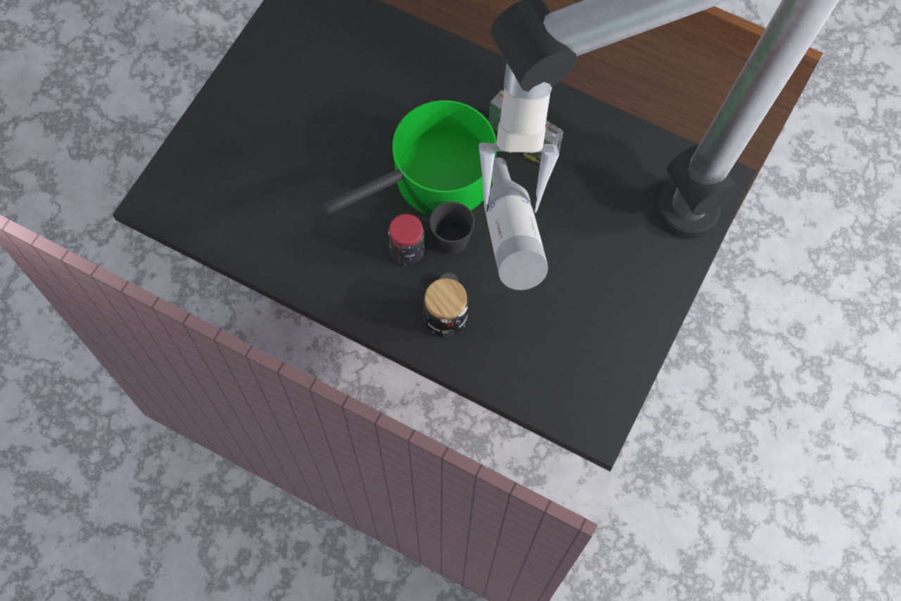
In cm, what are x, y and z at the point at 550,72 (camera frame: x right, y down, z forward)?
(14.6, -33.3, 172.4)

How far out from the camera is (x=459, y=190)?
2.225 meters

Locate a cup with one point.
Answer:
[452, 226]

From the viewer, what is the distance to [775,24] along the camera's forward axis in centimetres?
177.8

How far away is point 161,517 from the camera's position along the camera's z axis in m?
2.914

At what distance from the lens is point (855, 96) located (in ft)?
11.066

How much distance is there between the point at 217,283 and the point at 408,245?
1.084 m

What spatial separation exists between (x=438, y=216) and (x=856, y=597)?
146.2 centimetres

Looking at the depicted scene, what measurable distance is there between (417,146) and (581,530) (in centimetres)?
95.3

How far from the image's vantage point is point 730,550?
2.895 metres

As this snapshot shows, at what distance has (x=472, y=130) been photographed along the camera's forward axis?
7.739ft

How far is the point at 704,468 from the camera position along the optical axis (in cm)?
297.1

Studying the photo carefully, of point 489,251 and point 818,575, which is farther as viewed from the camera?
point 818,575

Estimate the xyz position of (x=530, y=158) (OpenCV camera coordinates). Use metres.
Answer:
(0.161, -0.286, 2.373)

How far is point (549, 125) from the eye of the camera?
7.560 feet

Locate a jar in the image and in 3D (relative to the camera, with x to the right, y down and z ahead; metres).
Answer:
(445,307), at (-0.008, 0.013, 2.149)

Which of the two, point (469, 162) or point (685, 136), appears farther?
point (685, 136)

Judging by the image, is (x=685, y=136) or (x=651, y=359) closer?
(x=651, y=359)

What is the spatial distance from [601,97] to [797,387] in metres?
0.957
